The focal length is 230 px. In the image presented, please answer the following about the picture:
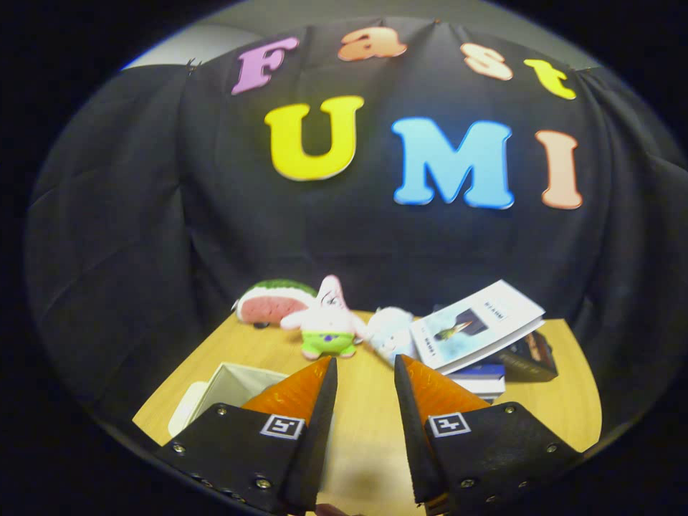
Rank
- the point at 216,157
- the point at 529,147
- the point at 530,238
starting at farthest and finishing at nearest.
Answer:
the point at 216,157
the point at 530,238
the point at 529,147

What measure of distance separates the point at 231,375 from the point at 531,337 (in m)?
0.667

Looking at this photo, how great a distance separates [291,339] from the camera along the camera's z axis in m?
0.651

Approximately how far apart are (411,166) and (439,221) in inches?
8.33

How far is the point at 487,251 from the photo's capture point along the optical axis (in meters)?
0.659

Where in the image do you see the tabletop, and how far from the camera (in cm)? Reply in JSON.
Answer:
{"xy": [365, 408], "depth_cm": 40.8}

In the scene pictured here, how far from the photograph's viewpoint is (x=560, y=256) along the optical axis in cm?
56.6

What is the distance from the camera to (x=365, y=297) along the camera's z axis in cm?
85.1

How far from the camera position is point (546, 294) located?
63.2 cm

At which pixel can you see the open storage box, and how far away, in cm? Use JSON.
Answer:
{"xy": [225, 387], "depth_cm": 33.9}

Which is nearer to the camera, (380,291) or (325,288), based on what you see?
(325,288)

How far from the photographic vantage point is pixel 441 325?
45.4cm

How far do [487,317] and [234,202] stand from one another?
918mm

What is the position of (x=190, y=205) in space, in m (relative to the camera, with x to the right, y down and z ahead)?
(-0.702, -0.278, 0.880)

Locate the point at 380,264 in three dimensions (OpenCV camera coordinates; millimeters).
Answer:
(121, 26, 785)

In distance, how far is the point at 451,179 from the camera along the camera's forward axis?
61.1cm

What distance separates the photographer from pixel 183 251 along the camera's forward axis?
91.0 cm

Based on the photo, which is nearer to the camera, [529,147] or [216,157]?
[529,147]

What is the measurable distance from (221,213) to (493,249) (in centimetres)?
101.0
